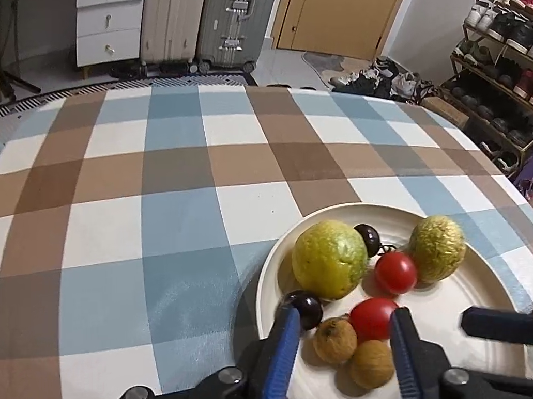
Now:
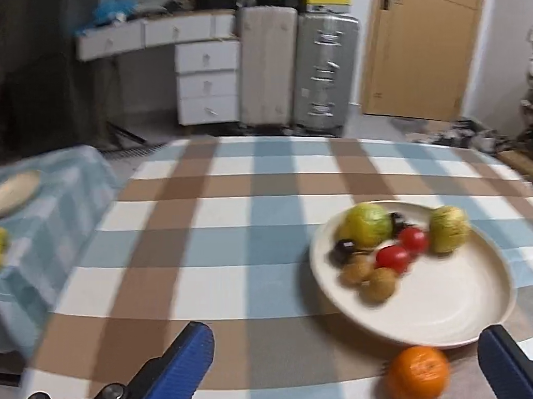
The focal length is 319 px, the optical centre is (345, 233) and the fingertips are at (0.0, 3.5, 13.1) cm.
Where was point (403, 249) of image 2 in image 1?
[390, 296]
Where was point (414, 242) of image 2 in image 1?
[401, 278]
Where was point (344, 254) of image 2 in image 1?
[308, 316]
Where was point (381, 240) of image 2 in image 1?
[357, 285]
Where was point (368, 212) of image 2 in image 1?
[338, 241]
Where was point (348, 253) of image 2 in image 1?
[314, 315]
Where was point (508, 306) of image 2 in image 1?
[525, 369]
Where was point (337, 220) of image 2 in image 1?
[287, 247]
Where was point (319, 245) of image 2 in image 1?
[260, 293]
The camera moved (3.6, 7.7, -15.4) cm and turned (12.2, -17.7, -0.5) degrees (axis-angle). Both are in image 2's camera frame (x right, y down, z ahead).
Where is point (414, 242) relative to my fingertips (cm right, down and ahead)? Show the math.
Same point in image 1: (401, 278)
Lens distortion: small
Corrected for the turn = (401, 278) rotated by (-12.2, 17.7, 0.5) degrees = (519, 362)
Shift in y = 362 - 242 = 120 px
Pixels from centre = 362 - 233 = 129 px
Depth = (focal length · move down - pixels from centre · move ahead) / shift = (319 · 7.7 - 129 · (-15.4)) / 120 = (2456.3 - (-1986.6)) / 120 = 4442.9 / 120 = 37.0 cm
Right of the camera ≈ 8.2 cm
Down from the camera ≈ 1.1 cm
From the fingertips = (right, down, depth) - fingertips = (8.2, 1.1, 37.0) - (0.0, 3.5, 13.1) = (8.2, -2.4, 23.9) cm
Would closing now pinch that exact spot? no
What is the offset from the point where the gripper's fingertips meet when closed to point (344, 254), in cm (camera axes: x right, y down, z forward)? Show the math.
Same point in image 1: (308, 316)
Lens distortion: small
Corrected for the turn = (308, 316) rotated by (-12.2, 17.7, 0.5) degrees = (408, 396)
Shift in y = 396 - 254 = 142 px
Pixels from centre = 396 - 233 = 163 px
Depth = (focal length · move down - pixels from centre · move ahead) / shift = (319 · 7.7 - 163 · (-15.4)) / 142 = (2456.3 - (-2510.2)) / 142 = 4966.5 / 142 = 35.0 cm
Right of the camera = (x - centre x) · depth / focal length = (344 - 345) · 35.0 / 319 = -0.1 cm
Down from the camera = (y - centre y) · depth / focal length = (254 - 233) · 35.0 / 319 = 2.3 cm
From the fingertips = (right, down, depth) - fingertips = (-0.1, 2.3, 35.0) - (0.0, 3.5, 13.1) = (-0.1, -1.2, 21.9) cm
Would closing now pinch that exact spot? no
